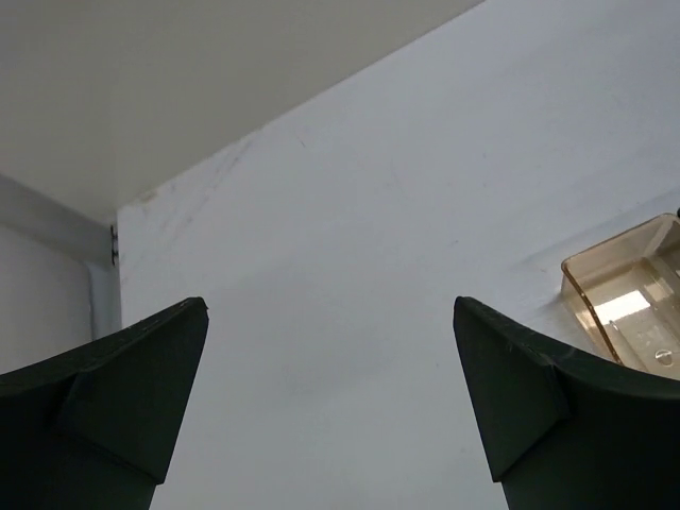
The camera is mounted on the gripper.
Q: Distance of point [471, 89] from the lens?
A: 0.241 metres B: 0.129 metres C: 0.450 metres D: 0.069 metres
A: C
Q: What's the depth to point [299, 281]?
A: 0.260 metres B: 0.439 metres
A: B
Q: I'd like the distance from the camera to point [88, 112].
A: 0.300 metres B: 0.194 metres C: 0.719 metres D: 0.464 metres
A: D
